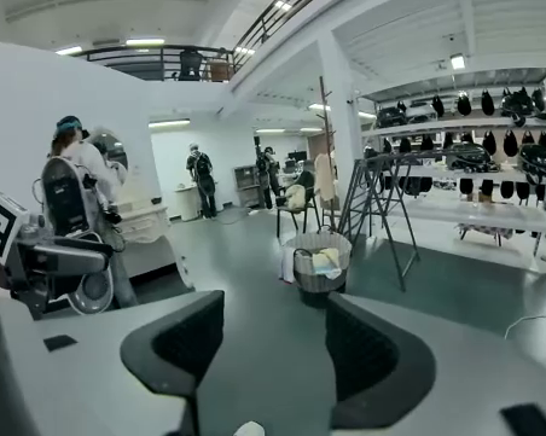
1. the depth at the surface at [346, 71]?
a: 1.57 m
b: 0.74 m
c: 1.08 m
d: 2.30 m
a
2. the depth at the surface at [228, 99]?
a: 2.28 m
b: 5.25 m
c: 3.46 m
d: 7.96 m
c
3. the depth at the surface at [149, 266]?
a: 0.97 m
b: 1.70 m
b
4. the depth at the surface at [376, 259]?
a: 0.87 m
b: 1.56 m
b
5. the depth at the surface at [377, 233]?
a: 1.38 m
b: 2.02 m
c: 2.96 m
b
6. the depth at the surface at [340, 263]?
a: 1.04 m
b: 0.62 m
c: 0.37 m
a
